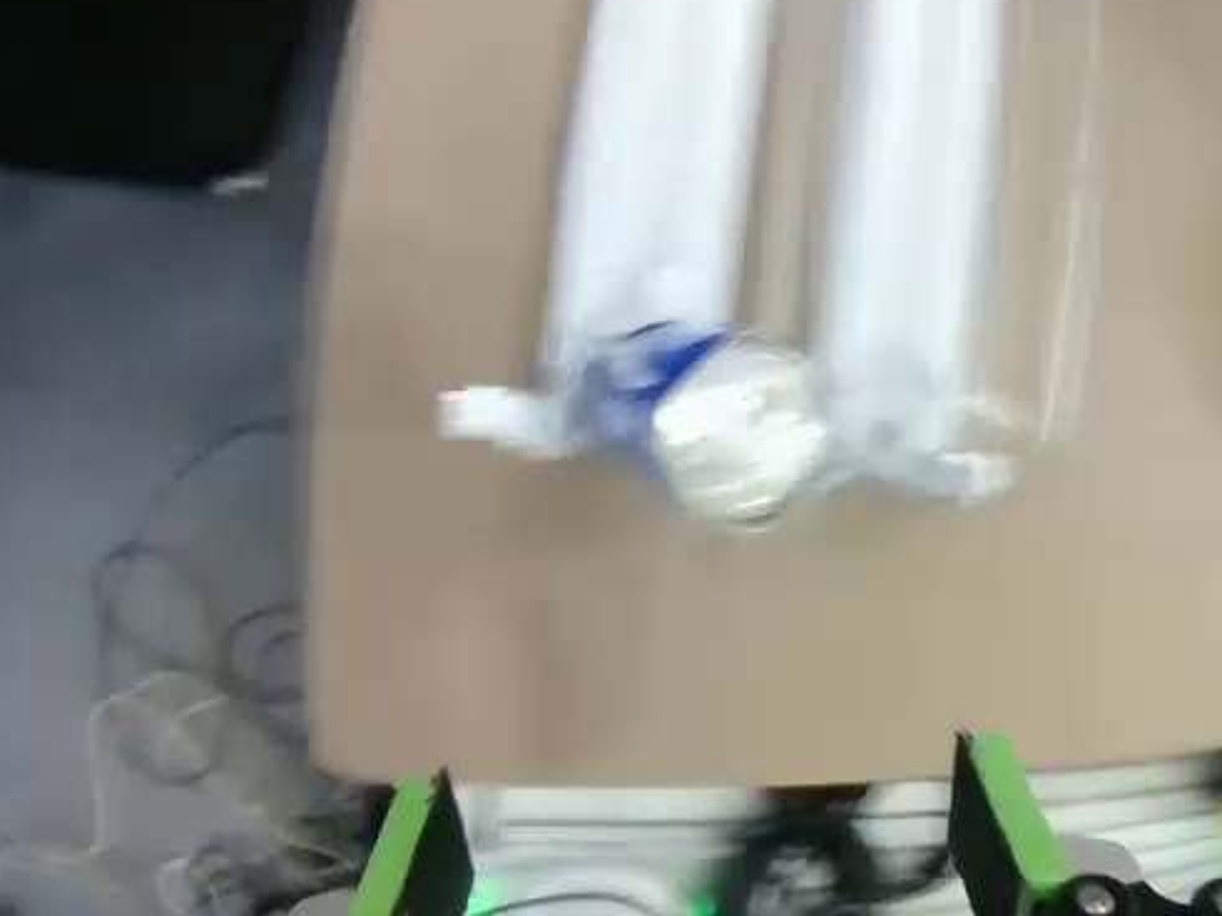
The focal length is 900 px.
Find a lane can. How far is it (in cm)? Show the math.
Pixel: (718, 411)
Opposite edges: (667, 489), (745, 334)
Size in pixels = √((745 − 667)² + (489 − 334)²) = 174 px
Physical size ≈ 4.4 cm
Distance from the camera = focal length × physical size ÷ size in pixels = 900 × 4.4 ÷ 174 = 22.8 cm
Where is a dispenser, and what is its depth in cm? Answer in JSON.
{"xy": [663, 108], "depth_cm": 33.1}
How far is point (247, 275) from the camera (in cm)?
111.6
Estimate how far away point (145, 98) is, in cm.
67.7
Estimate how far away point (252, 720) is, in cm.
125.2
